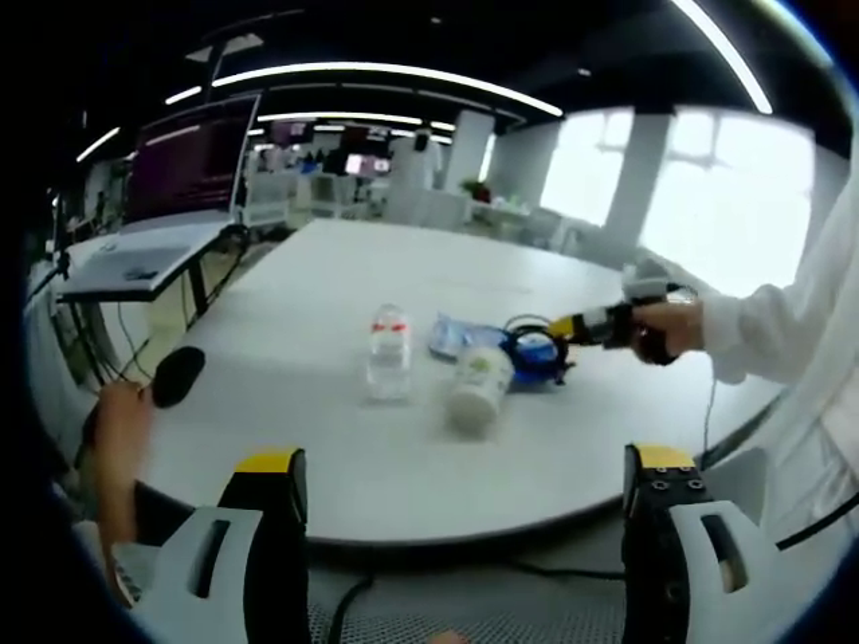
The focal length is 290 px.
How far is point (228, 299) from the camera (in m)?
0.41
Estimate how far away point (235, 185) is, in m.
0.32
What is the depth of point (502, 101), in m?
4.00
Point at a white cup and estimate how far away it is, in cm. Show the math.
Location: (485, 368)
Endpoints: (470, 430), (490, 347)
Span in the image = √((490 − 470)² + (430 − 347)²) = 85 px
Real span ≈ 10.2 cm
Depth = focal length × real span ÷ span in the image = 290 × 10.2 ÷ 85 = 34.8 cm
